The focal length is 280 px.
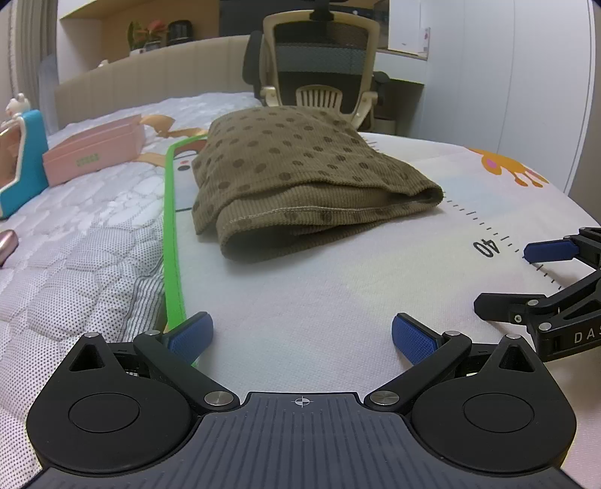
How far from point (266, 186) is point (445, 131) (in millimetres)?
1396

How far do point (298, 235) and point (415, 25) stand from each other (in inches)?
70.17

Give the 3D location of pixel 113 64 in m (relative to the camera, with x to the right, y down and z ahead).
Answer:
(-1.130, -1.096, 1.104)

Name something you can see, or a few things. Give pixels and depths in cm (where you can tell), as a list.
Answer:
- office chair (319, 64): 99.6 cm
- blue-and-white toy (23, 162)
- white mat (319, 293): 17.9 cm
- pink box (94, 154): 37.9 cm

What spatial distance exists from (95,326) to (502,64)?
1.29 meters

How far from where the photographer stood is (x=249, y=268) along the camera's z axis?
0.647 feet

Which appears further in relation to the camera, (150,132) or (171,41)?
(171,41)

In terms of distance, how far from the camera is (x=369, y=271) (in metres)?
0.20

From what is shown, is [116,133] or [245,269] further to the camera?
[116,133]

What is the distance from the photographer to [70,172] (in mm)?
366

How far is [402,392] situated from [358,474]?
0.03 metres

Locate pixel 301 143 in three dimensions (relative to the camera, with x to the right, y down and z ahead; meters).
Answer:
(-0.001, -0.101, 0.256)

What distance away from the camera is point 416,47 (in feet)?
4.17

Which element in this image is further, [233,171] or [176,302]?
[233,171]

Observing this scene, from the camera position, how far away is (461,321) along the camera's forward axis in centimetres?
15.6

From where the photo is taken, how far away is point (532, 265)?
0.661 feet

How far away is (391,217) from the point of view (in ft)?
0.81

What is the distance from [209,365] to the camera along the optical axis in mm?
134
